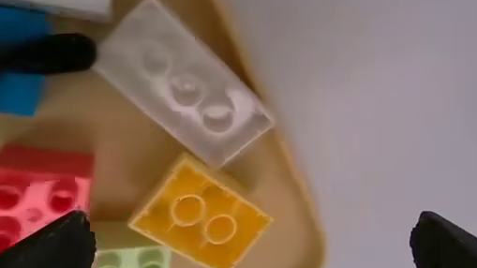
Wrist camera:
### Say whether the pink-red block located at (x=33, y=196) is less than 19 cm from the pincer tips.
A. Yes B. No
A.

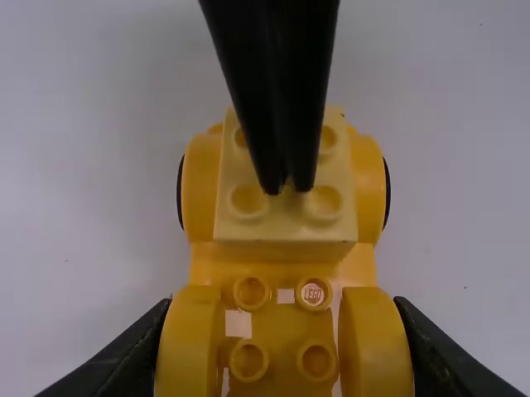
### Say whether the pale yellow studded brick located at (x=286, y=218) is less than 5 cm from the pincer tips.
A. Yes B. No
A.

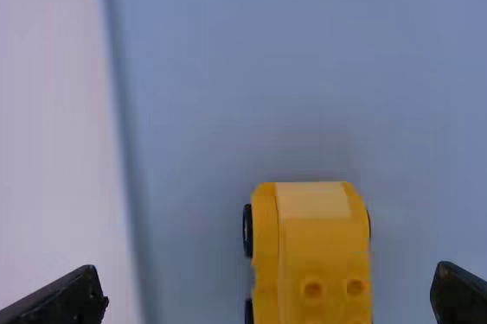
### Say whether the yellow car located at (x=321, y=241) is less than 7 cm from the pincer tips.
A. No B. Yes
B.

